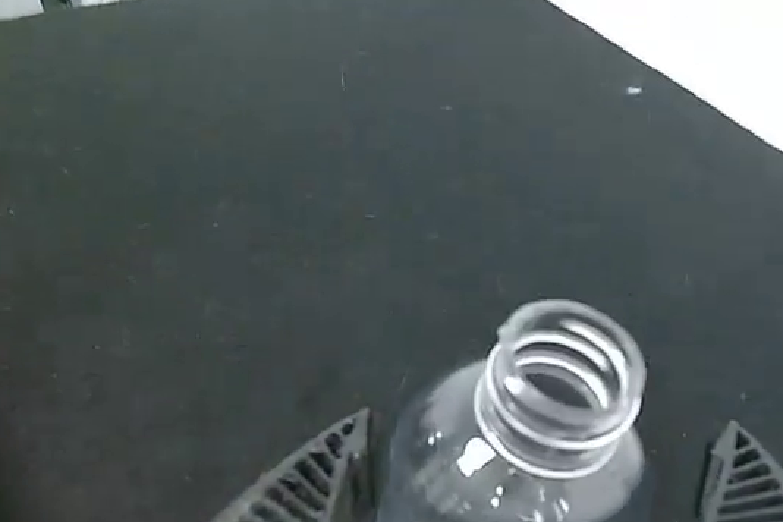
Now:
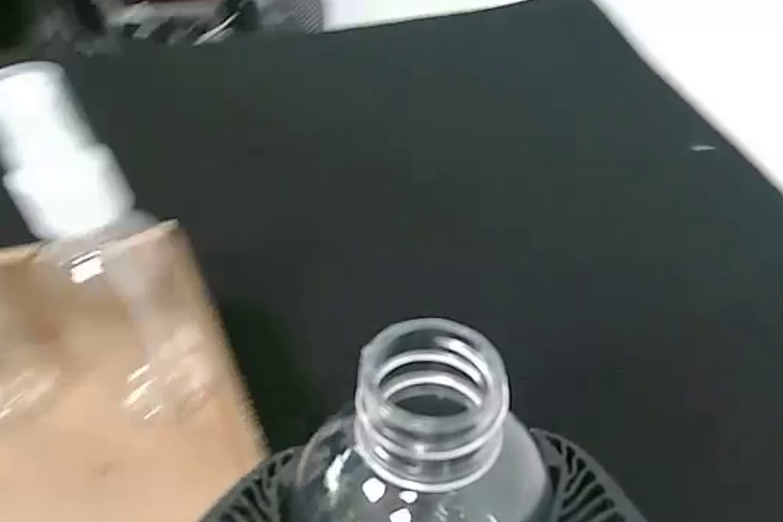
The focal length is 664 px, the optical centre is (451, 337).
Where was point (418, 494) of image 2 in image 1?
moved
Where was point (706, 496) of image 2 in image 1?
out of view
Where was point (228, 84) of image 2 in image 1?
out of view
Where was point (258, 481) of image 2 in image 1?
on the gripper
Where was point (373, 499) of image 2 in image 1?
moved
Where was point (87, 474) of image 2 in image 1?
out of view
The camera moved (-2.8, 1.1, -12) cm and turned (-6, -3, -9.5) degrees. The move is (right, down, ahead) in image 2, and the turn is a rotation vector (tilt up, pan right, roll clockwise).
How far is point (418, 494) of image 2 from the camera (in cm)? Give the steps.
Match in image 1: it moved, so can't triangulate
Depth ~ 10.4 cm
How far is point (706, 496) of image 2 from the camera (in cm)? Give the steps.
Match in image 1: out of view, so can't triangulate
Depth ~ 28.6 cm
